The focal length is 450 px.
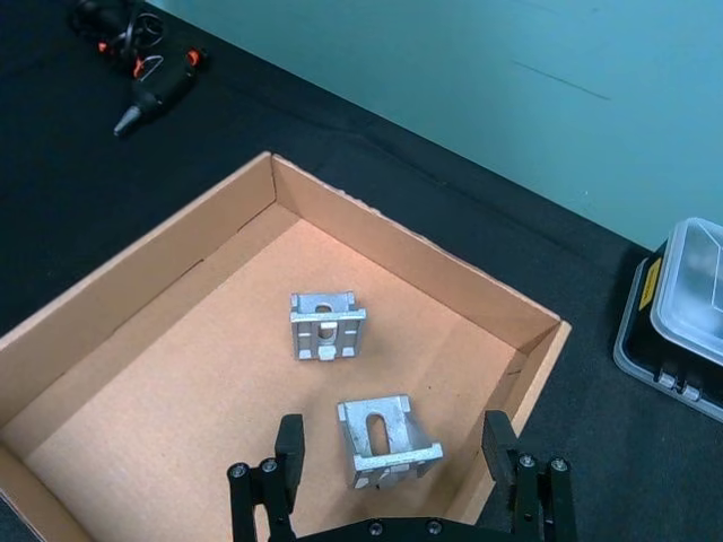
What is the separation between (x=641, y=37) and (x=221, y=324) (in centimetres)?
50.0

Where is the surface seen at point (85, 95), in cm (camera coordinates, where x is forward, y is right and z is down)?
(35.8, -22.3, -14.4)

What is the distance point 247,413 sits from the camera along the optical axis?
21.7 cm

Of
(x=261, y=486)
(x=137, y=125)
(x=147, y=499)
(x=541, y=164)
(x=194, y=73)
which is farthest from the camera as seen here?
(x=541, y=164)

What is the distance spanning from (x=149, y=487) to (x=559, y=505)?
16.8 centimetres

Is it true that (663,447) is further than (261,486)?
Yes

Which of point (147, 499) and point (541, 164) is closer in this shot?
point (147, 499)

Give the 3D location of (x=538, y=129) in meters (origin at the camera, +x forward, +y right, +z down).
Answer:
(0.586, 0.235, -0.189)

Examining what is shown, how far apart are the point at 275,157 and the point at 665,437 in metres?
0.268

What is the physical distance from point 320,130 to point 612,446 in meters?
0.289

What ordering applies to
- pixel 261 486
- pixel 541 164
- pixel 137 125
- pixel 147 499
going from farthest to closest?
pixel 541 164 → pixel 137 125 → pixel 147 499 → pixel 261 486

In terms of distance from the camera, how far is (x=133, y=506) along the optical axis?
0.190 metres

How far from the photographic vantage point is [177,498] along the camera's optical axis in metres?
0.193

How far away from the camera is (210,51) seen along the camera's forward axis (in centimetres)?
40.9

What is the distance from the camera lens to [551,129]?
0.575m

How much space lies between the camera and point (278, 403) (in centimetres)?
22.2

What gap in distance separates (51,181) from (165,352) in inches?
6.51

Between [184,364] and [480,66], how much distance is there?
0.532 meters

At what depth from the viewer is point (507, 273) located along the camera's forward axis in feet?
0.940

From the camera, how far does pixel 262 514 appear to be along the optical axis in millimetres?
192

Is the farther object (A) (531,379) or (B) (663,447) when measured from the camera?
(B) (663,447)

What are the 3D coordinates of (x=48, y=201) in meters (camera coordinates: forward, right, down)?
(0.290, -0.206, -0.047)

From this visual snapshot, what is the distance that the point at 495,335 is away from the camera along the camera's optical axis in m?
0.257
